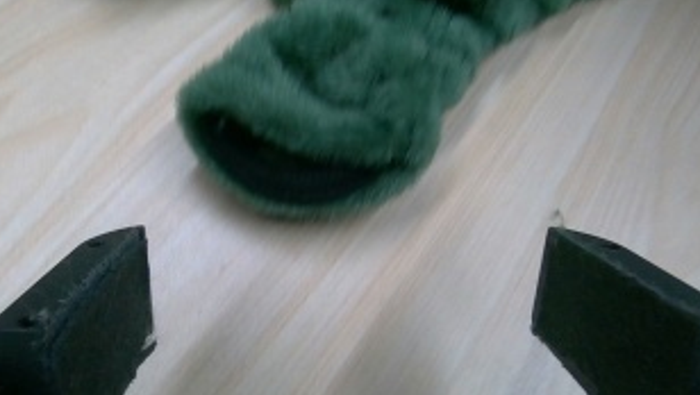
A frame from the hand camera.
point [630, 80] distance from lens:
18 centimeters
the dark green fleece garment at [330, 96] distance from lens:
13 centimeters
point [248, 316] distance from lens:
13 centimeters
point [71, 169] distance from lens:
14 centimeters
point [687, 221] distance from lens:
16 centimeters
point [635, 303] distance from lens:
7 centimeters
